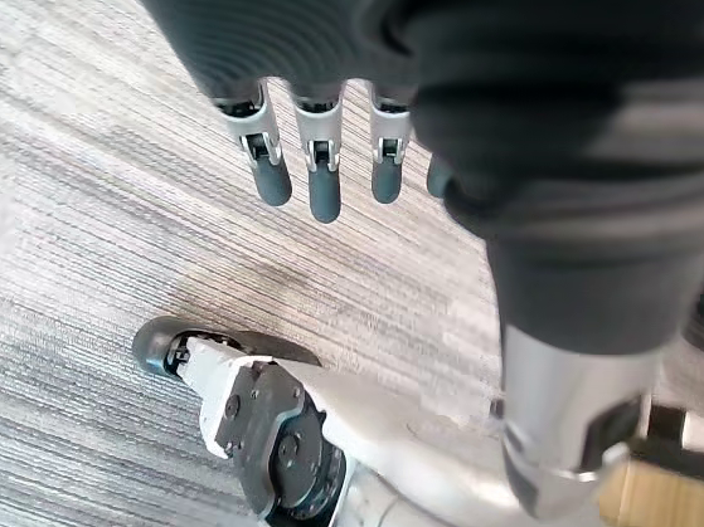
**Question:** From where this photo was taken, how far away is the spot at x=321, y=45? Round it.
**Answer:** Close to 0.07 m.

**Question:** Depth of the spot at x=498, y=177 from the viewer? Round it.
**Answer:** Close to 0.06 m.

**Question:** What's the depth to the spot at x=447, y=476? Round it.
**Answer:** Around 0.11 m.

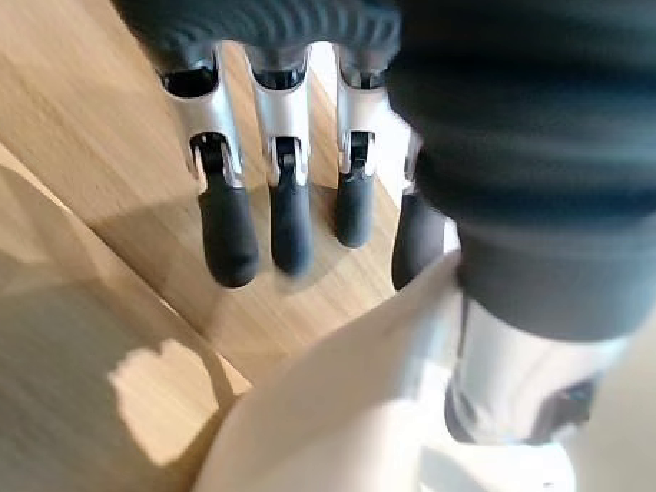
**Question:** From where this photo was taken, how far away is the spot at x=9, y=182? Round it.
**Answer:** Close to 0.09 m.

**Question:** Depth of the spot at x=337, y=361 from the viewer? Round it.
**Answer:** Close to 0.08 m.

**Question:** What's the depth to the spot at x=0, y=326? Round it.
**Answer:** Around 0.07 m.

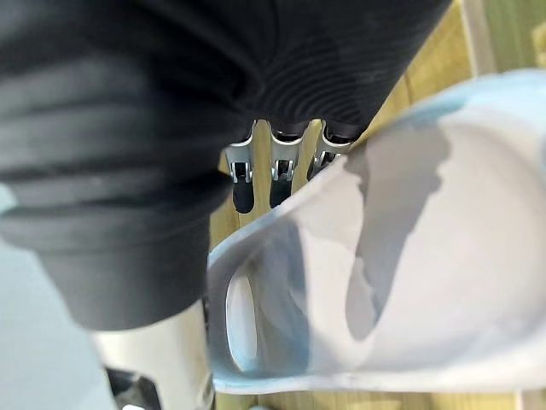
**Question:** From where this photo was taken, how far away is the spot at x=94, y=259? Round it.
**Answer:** Close to 0.05 m.

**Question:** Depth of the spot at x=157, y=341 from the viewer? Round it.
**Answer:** Close to 0.06 m.

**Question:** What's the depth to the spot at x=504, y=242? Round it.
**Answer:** Around 0.09 m.

